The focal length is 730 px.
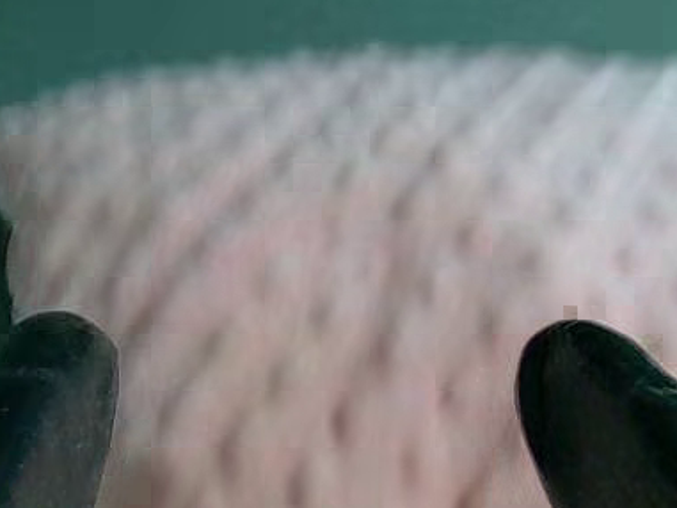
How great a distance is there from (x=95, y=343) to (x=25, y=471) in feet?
0.102

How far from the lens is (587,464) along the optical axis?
89 millimetres

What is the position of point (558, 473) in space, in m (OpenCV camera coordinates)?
(0.029, 0.029, 0.096)

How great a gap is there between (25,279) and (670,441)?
21.6 centimetres

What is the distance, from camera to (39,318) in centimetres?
10.1

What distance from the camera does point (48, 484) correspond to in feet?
0.232

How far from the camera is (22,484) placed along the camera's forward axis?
0.064 m

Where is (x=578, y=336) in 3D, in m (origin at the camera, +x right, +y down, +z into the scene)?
(0.030, 0.010, 0.092)

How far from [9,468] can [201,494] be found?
10.7 cm

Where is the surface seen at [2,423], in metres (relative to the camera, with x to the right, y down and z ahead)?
(-0.033, 0.017, 0.068)

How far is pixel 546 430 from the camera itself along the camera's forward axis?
10.1cm

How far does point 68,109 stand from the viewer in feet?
0.961

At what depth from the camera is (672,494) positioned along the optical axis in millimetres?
71

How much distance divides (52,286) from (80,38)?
17.1 cm

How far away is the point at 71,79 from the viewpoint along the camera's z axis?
0.332 metres

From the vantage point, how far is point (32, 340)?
88 mm

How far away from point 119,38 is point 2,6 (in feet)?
0.209
